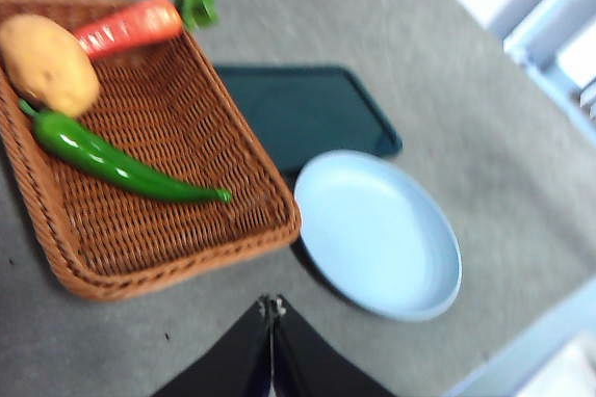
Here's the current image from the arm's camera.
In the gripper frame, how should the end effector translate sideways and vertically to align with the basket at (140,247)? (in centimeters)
Left by 10.3 centimeters, down by 8.2 centimeters.
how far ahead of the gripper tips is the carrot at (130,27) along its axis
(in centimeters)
34.3 centimeters.
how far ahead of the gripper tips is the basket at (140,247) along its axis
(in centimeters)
22.5 centimeters.
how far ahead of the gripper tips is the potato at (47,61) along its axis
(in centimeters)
26.5 centimeters.
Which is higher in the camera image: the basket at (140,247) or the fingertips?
The basket at (140,247).
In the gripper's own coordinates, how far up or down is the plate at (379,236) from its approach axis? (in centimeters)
Down by 12.4 centimeters.
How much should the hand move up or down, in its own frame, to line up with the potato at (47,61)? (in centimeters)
Up by 5.5 centimeters.
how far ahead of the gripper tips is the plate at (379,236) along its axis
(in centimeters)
34.5 centimeters.
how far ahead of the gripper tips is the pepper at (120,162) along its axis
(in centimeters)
24.9 centimeters.
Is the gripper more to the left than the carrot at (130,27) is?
No.
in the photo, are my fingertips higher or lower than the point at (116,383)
Higher.
